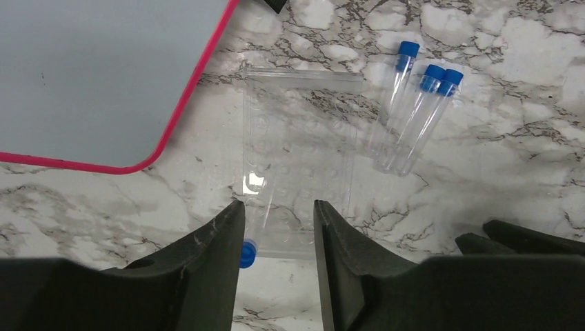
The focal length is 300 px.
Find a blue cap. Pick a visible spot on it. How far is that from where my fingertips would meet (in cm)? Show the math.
Where the fingertips would meet: at (280, 206), depth ~ 14.9 cm
Blue cap: at (454, 76), depth ~ 20.5 cm
Forward = object depth - fingertip depth = 20.5 - 14.9 = 5.6 cm
Right of the fingertips ~ 11.7 cm
Down from the fingertips ~ -8.3 cm
Total distance = sqrt(forward**2 + right**2 + down**2) = sqrt(5.6**2 + 11.7**2 + (-8.3)**2) = 15.4 cm
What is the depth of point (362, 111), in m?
0.224
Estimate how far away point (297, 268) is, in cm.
26.1
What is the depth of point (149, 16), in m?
0.161
